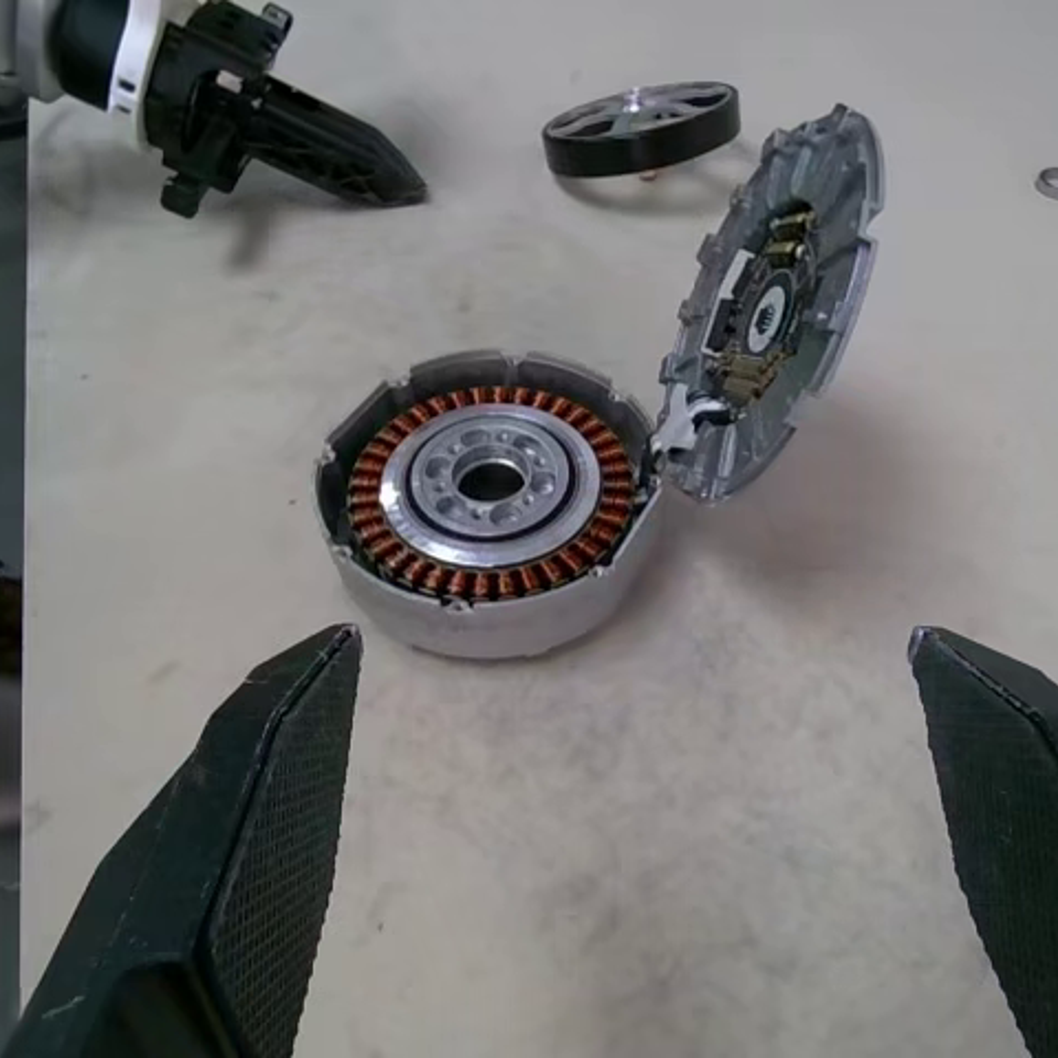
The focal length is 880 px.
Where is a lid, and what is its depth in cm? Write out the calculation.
Pixel: (770, 307)
Endpoints: (702, 501), (840, 106)
Apparent span = √((840 − 702)² + (501 − 106)²) = 418 px
True span ≈ 8.6 cm
Depth = focal length × true span ÷ apparent span = 880 × 8.6 ÷ 418 = 18.1 cm
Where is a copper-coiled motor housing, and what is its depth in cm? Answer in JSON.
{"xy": [468, 571], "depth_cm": 21.3}
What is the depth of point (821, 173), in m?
0.181
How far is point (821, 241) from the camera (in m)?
0.174
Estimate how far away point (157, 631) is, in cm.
22.9
